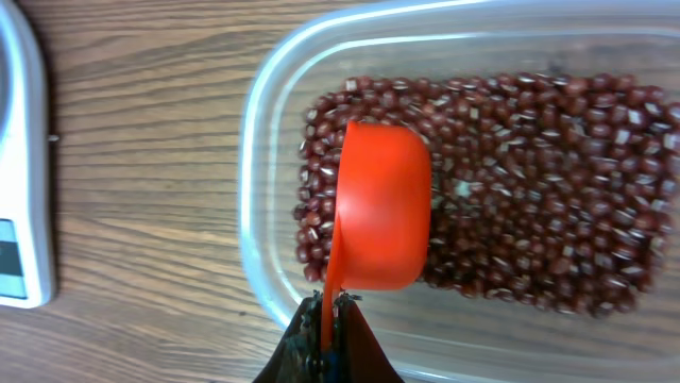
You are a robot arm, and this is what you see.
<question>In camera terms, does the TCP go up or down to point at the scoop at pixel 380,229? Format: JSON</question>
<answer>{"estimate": "up"}</answer>
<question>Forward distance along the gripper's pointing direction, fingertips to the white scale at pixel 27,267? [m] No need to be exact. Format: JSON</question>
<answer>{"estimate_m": 0.11}</answer>
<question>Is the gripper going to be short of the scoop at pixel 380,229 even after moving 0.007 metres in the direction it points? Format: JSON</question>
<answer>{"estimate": true}</answer>
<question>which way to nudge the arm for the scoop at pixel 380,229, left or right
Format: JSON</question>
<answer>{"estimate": "right"}</answer>
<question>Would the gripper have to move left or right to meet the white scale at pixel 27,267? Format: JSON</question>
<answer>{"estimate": "left"}</answer>
